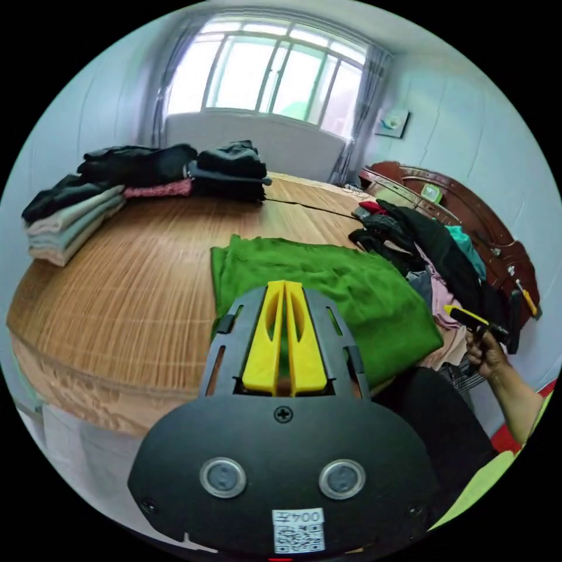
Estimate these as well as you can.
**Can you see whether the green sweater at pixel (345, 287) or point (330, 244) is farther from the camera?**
point (330, 244)

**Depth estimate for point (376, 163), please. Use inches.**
approx. 69.0 inches

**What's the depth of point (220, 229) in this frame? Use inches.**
approx. 18.9 inches

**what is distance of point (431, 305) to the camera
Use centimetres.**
approx. 42.6 centimetres

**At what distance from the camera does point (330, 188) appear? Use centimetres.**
approx. 147.7 centimetres

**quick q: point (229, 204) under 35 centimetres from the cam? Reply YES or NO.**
NO

